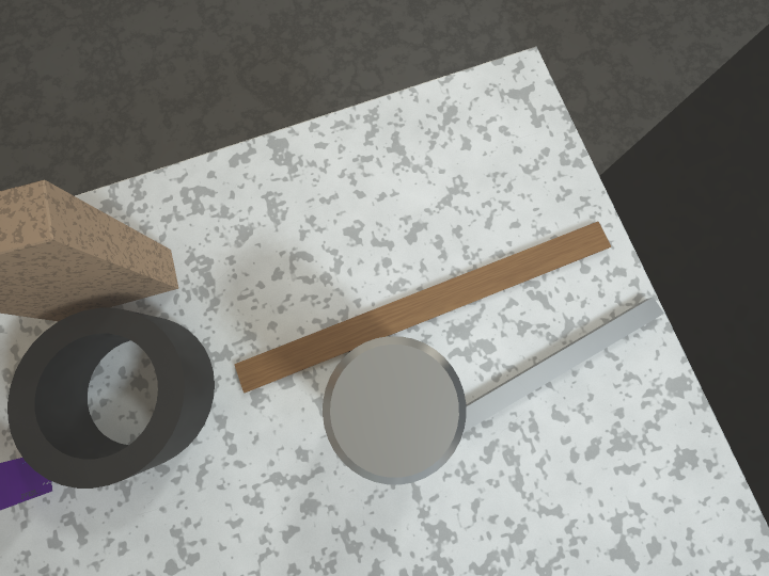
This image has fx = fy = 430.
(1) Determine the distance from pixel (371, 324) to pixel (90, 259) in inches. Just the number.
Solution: 7.0
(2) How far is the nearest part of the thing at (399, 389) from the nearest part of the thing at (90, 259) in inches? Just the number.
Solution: 5.7
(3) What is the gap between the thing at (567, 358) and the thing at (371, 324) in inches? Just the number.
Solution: 1.8
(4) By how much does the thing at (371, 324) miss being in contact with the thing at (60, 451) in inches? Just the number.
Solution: 0.7
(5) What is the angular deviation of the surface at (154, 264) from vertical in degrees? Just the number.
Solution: 0
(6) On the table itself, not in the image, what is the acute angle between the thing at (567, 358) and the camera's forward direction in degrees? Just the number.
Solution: 61
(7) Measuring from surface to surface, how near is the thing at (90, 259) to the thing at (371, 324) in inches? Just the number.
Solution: 2.9
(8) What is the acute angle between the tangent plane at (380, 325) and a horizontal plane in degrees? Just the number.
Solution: 0
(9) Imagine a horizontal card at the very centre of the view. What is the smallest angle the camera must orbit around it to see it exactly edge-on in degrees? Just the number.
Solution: 79
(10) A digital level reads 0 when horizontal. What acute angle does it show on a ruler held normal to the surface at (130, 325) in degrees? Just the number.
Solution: 90
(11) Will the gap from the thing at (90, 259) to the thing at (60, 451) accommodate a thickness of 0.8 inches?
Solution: No.
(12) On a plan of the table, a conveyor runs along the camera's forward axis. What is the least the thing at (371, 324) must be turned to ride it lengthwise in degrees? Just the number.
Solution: 69
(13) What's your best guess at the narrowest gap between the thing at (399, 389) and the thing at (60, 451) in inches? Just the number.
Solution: 3.8
